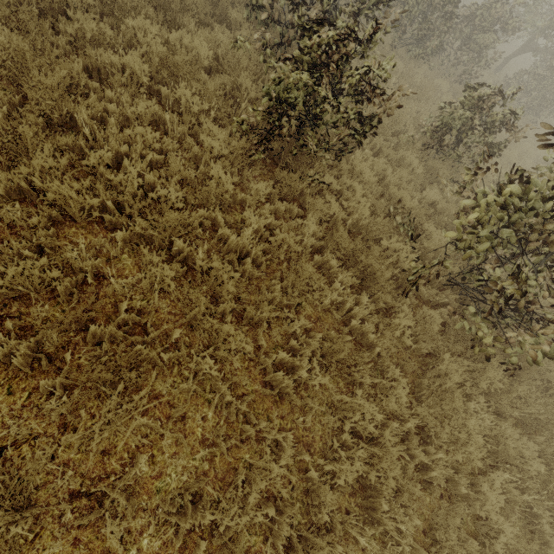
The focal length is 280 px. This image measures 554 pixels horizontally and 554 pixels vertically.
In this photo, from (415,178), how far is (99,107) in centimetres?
649

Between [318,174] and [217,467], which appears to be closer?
[217,467]

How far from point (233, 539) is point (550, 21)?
21025 mm

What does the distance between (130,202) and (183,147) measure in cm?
156

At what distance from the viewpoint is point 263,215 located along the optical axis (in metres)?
4.15

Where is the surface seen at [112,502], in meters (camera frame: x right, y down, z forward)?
(-1.44, 1.97, 2.42)

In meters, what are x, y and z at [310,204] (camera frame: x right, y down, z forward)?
(0.61, -1.32, 5.05)

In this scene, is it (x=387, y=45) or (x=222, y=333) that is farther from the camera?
(x=387, y=45)

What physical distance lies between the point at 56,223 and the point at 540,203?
18.6ft

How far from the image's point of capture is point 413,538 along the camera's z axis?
3.31 metres

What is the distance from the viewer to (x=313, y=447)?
332cm

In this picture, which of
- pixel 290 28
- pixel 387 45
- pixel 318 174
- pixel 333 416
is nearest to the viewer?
pixel 333 416

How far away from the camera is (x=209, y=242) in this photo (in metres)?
3.99

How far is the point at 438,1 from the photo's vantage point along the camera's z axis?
9.27m

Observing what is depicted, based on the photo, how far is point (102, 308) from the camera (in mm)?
3064

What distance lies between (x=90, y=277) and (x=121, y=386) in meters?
1.40

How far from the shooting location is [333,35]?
3885mm

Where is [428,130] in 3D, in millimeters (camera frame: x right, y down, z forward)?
(3704, -3577, 6754)

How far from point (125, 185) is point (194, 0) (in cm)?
522

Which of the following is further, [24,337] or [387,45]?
[387,45]

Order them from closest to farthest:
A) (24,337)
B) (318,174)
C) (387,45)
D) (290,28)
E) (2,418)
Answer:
1. (2,418)
2. (24,337)
3. (318,174)
4. (290,28)
5. (387,45)

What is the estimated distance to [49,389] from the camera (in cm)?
245

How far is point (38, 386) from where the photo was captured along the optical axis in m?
2.56
